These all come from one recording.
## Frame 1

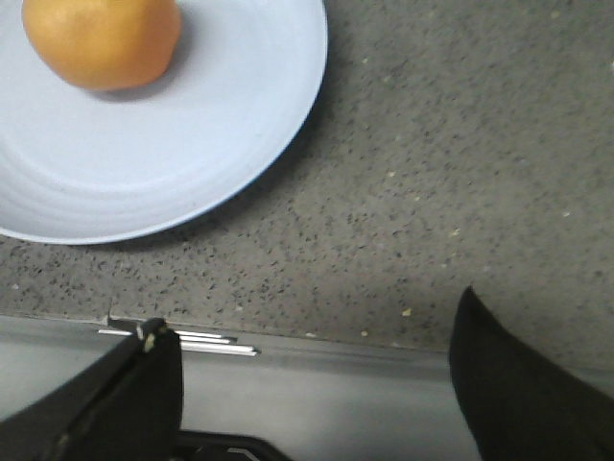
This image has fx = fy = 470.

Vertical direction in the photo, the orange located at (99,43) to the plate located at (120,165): down.
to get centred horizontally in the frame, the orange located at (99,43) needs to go right.
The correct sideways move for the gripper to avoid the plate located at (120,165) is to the right.
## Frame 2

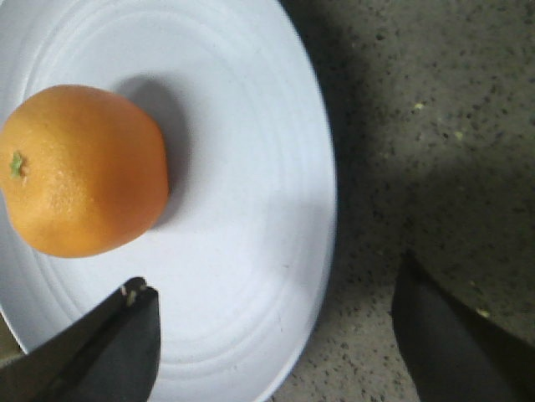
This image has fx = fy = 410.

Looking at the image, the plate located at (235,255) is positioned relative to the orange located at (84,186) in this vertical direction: down.
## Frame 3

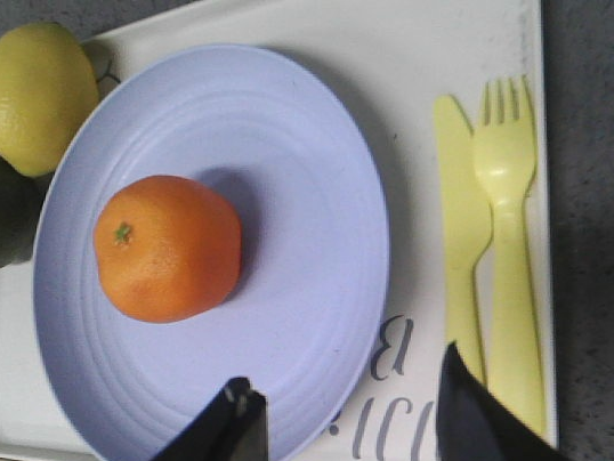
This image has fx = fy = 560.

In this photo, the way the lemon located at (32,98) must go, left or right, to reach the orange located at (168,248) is right.
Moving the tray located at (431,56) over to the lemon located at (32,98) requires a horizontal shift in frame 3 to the left.
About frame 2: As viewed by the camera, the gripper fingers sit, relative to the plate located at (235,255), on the right.
